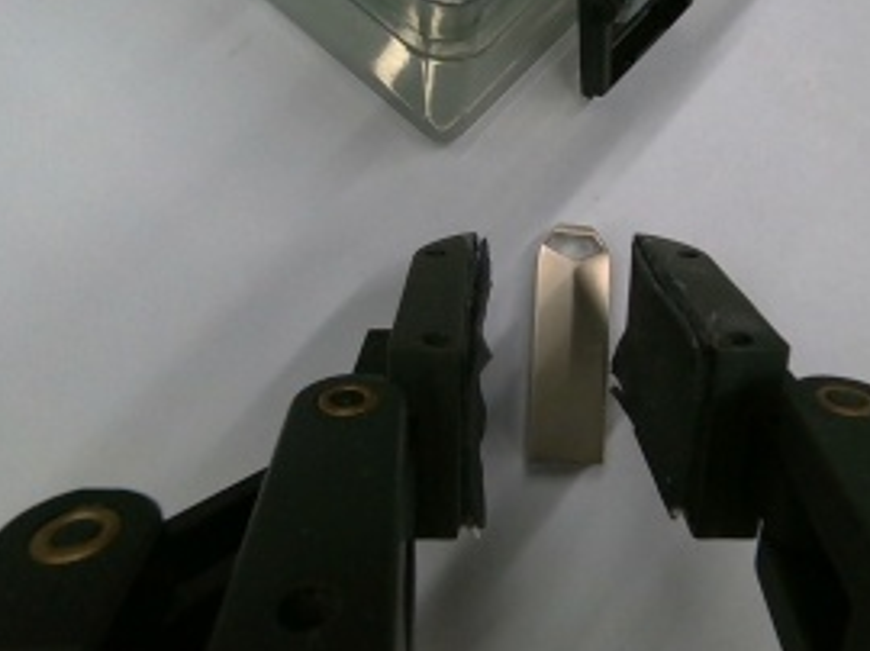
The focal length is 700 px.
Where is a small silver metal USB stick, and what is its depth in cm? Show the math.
Position in the image: (568, 346)
Endpoints: (529, 346), (606, 349)
Size in pixels = √((606 - 529)² + (349 - 346)²) = 77 px
Actual size ≈ 1.1 cm
Depth = focal length × actual size / size in pixels = 700 × 1.1 / 77 = 10.0 cm
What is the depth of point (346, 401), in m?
0.066
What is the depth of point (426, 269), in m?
0.088
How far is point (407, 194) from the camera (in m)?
0.117
